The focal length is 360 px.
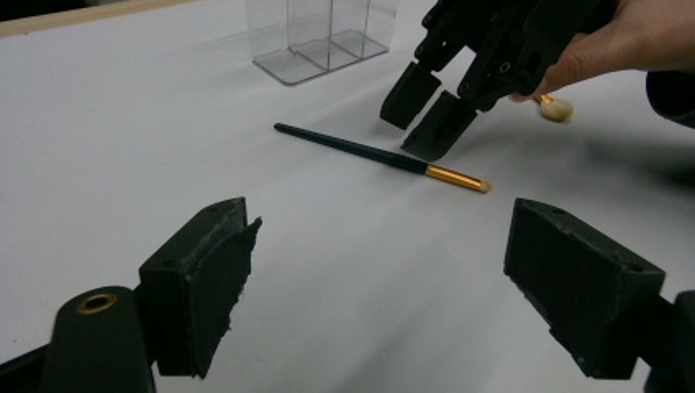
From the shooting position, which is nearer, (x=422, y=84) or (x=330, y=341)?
(x=330, y=341)

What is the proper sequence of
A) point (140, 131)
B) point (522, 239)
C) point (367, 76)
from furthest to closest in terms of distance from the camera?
point (367, 76) → point (140, 131) → point (522, 239)

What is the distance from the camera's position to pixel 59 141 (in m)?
0.229

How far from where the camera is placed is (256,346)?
156mm

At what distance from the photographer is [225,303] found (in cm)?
7.9

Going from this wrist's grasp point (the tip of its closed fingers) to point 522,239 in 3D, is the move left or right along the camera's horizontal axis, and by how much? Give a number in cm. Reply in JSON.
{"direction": "right", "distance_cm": 3.6}

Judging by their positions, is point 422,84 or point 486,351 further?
point 422,84

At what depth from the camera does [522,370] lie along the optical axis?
6.24 inches

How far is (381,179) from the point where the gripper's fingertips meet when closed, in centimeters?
12.1

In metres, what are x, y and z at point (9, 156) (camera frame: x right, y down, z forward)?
(-0.207, -0.025, 0.216)

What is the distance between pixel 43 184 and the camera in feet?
0.672

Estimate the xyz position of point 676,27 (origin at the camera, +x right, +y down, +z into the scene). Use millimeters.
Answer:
(170, -88, 183)

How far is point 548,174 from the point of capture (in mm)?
252

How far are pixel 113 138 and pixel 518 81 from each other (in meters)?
0.246

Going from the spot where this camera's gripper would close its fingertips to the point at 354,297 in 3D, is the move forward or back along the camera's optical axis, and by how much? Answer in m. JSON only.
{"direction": "forward", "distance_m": 0.062}

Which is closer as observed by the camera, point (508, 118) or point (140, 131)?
point (140, 131)

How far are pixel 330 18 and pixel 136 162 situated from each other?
0.176 m

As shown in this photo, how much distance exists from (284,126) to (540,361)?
0.206 meters

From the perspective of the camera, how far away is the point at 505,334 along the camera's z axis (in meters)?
0.169

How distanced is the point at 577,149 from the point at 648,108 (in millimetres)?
123

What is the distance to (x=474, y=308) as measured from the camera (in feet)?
0.580

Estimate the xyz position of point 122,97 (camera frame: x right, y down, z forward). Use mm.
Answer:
(-170, -75, 267)

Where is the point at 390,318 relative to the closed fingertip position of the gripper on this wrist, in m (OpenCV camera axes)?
(0.011, 0.051, 0.056)

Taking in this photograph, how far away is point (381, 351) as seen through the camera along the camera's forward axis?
0.522 ft

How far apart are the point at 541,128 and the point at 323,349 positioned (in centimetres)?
24.8

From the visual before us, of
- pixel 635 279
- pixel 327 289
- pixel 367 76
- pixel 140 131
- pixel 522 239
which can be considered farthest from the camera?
pixel 367 76

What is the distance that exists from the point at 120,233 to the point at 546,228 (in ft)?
0.648
